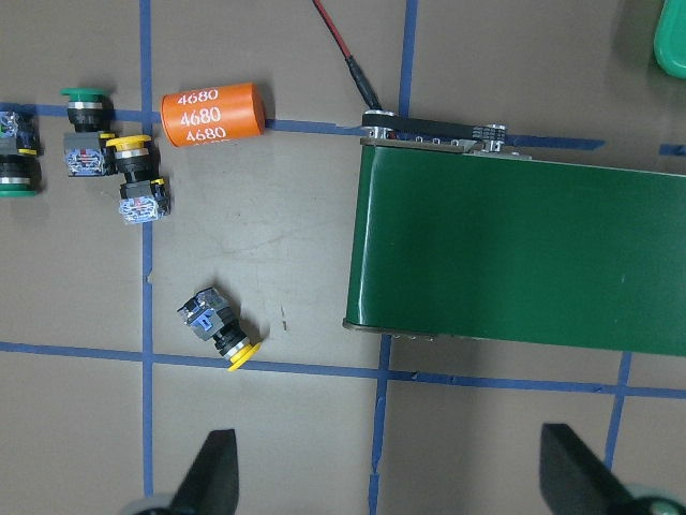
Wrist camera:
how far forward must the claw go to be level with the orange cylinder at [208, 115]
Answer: 278 millimetres
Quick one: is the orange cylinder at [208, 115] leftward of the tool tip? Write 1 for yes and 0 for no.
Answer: 1
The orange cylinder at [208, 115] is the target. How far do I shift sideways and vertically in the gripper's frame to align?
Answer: left 131 millimetres, up 149 millimetres
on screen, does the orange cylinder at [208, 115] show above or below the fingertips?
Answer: above
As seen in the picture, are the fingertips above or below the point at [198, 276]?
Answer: below
